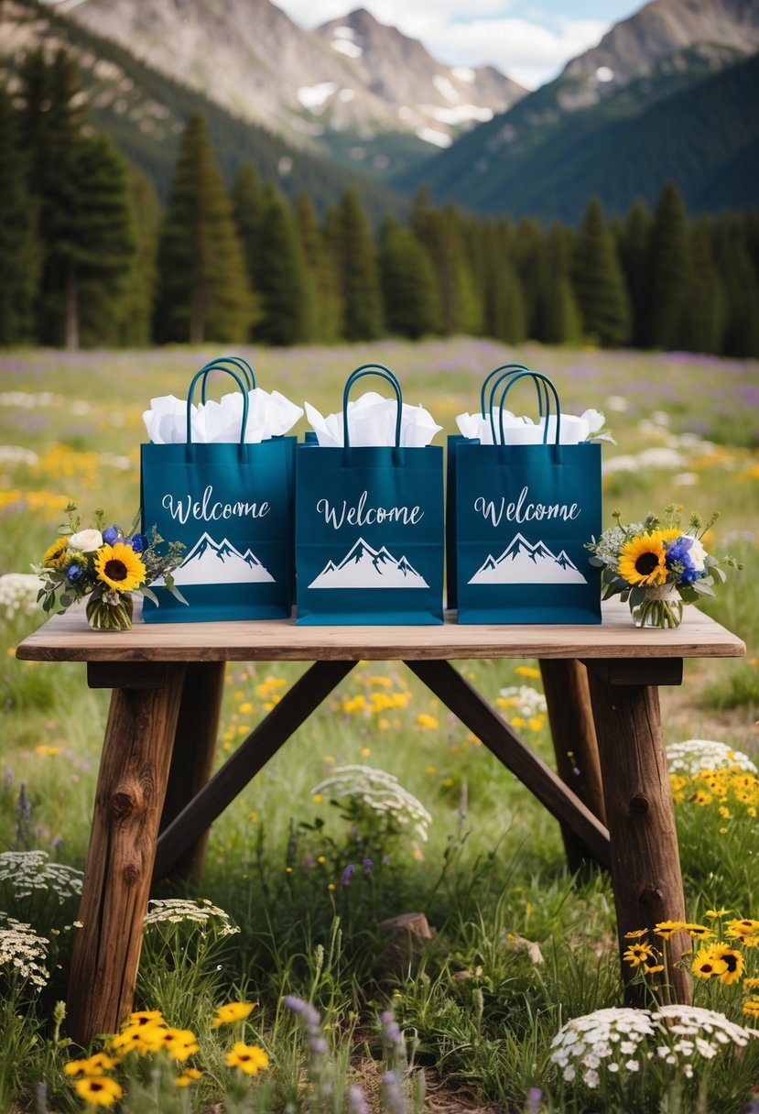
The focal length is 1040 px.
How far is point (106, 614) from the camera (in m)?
2.023
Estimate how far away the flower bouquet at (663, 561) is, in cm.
201.6
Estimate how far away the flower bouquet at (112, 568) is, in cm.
200.4
